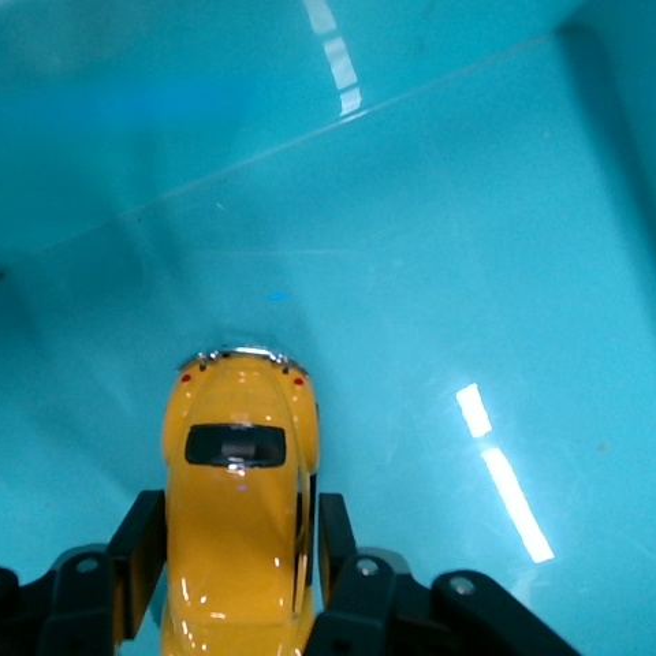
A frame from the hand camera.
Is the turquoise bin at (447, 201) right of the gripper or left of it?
Right

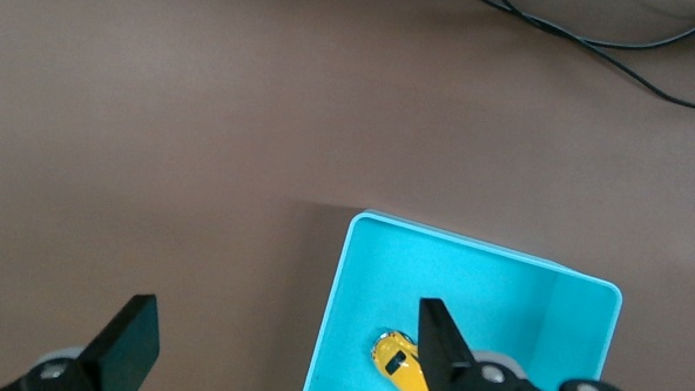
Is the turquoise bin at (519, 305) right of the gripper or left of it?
Right

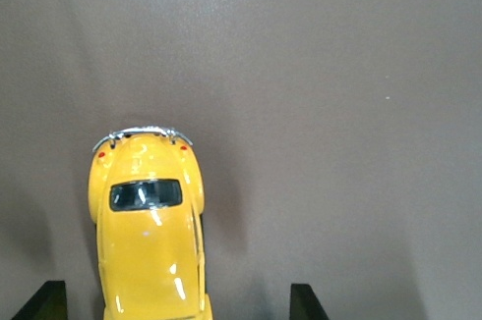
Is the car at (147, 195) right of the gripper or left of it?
Left

